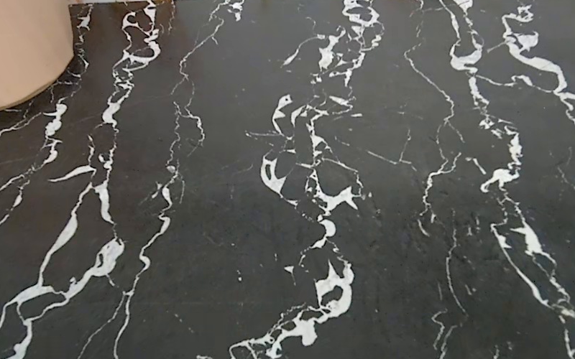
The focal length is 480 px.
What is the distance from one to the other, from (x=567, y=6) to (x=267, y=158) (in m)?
0.24

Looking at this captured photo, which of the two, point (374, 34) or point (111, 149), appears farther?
point (374, 34)

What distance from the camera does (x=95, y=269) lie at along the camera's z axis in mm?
217

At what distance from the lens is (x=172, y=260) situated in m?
0.22

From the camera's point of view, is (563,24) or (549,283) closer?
(549,283)

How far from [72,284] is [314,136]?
140 mm

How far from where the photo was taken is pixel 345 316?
0.19 m

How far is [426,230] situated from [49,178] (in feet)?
0.64

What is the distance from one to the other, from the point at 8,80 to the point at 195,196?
143mm

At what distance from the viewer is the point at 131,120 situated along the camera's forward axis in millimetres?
293

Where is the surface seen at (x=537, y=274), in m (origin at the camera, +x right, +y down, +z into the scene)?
(0.105, 0.038, 0.195)

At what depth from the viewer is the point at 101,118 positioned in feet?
0.97

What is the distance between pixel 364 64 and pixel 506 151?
4.19 inches

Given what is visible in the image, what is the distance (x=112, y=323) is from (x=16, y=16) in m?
0.18

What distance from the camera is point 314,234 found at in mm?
220

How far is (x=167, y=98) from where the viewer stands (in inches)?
12.03

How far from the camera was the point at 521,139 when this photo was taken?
10.01 inches

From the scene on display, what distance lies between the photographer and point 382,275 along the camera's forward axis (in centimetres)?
20.1

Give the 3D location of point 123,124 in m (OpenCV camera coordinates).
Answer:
(-0.094, -0.028, 0.290)

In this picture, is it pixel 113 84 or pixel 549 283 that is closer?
pixel 549 283

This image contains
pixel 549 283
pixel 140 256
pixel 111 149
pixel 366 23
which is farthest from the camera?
pixel 366 23

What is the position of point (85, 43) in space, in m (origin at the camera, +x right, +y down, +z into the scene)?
(-0.140, -0.086, 0.359)

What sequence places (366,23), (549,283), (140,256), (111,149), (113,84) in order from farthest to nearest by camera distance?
(366,23)
(113,84)
(111,149)
(140,256)
(549,283)
